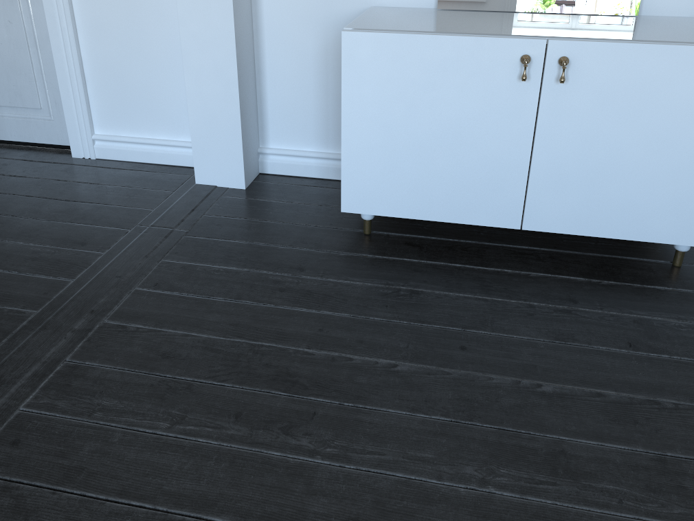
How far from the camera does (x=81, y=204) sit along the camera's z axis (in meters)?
2.39

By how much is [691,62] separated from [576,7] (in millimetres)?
572

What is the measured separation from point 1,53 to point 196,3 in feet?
3.87

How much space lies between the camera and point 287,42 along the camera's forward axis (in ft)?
7.78

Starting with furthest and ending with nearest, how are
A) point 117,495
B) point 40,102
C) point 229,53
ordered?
point 40,102
point 229,53
point 117,495

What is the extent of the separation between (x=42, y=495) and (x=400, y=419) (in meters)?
0.75

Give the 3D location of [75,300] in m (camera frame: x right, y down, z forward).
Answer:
(-0.80, 0.12, 1.81)

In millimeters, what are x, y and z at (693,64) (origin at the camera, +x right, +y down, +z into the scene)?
(957, -537, 1620)

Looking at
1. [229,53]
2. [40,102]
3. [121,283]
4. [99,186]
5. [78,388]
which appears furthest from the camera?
[40,102]

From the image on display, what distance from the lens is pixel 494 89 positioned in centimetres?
176

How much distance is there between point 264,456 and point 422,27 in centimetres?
520

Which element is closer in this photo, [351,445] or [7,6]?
[351,445]

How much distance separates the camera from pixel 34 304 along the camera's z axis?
5.94 feet

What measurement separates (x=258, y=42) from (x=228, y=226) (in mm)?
783

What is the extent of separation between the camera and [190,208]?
2352 millimetres

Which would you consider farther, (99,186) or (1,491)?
(99,186)

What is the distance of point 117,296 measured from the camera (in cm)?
184

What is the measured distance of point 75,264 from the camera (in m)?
2.00

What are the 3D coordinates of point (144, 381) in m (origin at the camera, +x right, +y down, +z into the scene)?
(-0.50, 0.30, 1.53)

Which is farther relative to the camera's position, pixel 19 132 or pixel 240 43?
pixel 19 132

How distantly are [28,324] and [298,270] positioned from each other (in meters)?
0.79

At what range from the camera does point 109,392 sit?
4.92 ft

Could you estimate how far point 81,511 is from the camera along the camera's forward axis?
4.02ft
